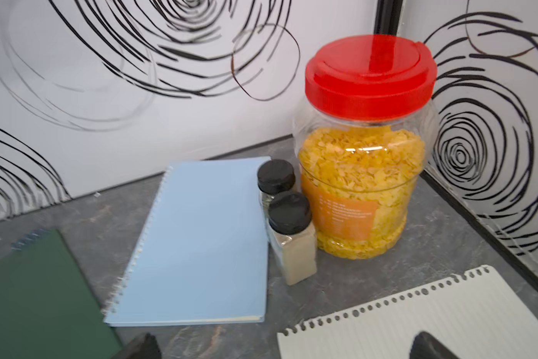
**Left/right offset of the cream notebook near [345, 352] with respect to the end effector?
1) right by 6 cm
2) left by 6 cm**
1) right by 6 cm

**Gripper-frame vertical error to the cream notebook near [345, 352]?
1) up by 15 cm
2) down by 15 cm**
2) down by 15 cm

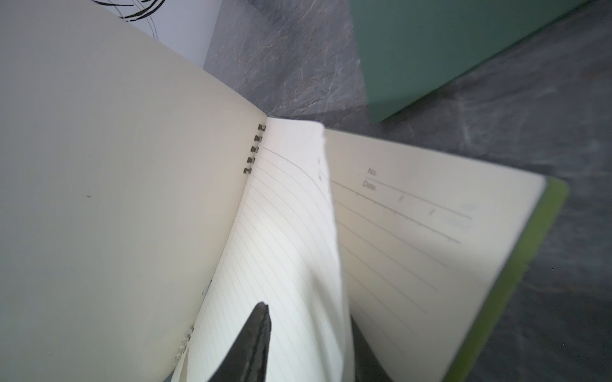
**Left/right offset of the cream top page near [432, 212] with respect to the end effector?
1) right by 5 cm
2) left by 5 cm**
1) right by 5 cm

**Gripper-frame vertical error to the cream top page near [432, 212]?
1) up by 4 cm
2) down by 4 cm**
1) up by 4 cm

